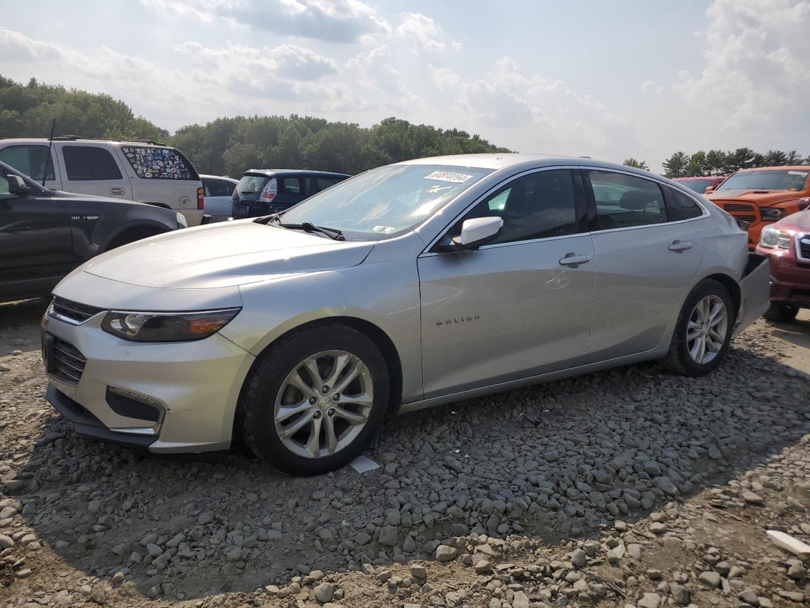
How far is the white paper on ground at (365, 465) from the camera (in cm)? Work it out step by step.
Endpoints: (350, 464), (380, 466)
Real size ≈ 16.2 cm
Size in pixels = sqrt((380 - 350)^2 + (466 - 464)^2) = 30 px
Focal length ≈ 670 px
Depth = focal length * real size / size in pixels = 670 * 16.2 / 30 = 361.8 cm
